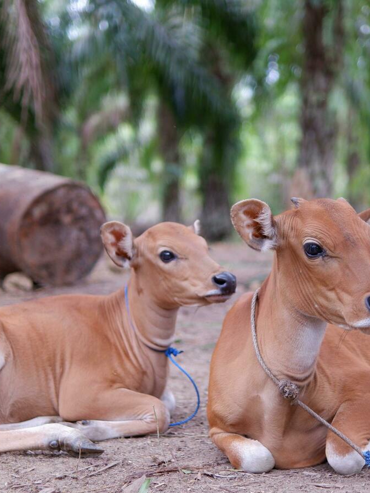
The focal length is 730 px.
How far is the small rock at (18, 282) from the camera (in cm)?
848.4
